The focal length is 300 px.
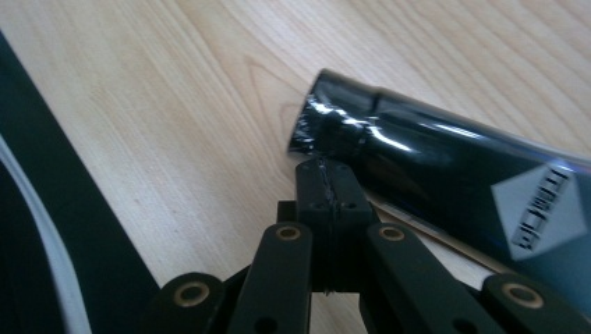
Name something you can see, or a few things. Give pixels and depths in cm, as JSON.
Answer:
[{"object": "glossy black tube", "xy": [446, 188], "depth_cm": 10.8}]

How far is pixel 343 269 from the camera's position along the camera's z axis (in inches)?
3.06

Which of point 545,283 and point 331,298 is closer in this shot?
point 545,283

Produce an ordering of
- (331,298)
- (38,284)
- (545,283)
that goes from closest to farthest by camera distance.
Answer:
(545,283) → (331,298) → (38,284)

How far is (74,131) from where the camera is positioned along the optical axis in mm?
160

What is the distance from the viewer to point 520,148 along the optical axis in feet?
0.342

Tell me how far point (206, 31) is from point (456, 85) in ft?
0.406

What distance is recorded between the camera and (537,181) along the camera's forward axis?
103 millimetres

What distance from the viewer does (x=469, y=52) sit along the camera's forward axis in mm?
135

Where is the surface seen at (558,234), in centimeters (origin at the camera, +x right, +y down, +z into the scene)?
(9.0, 2.3, 10.3)

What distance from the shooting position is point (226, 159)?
5.74 inches

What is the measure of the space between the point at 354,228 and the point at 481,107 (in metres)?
0.096

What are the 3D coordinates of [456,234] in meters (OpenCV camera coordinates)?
(0.060, 0.025, 0.113)

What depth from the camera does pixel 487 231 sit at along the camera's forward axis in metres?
0.107

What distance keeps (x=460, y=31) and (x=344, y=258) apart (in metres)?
0.121

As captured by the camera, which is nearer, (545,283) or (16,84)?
(545,283)

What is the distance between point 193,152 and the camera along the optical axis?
0.488ft

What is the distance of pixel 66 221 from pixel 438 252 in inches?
7.05
